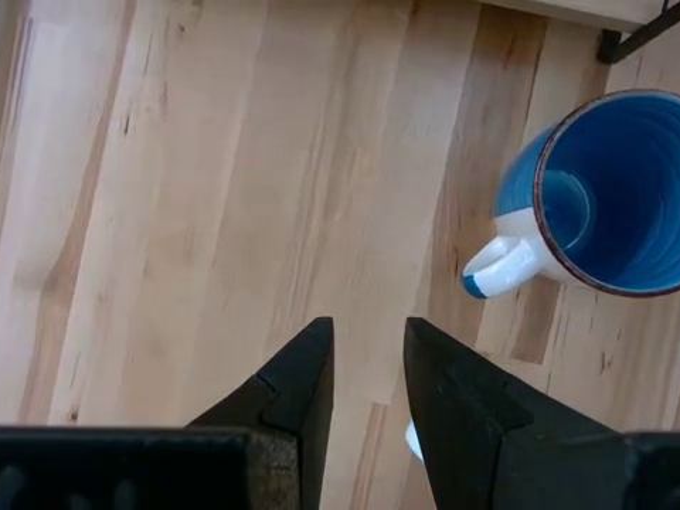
If this photo is mirrored horizontally, which side of the handle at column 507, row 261 will the mug be on, right or left?
=> Left.
If this photo is mirrored horizontally, which side of the mug will the handle be on, left or right?
=> Right.
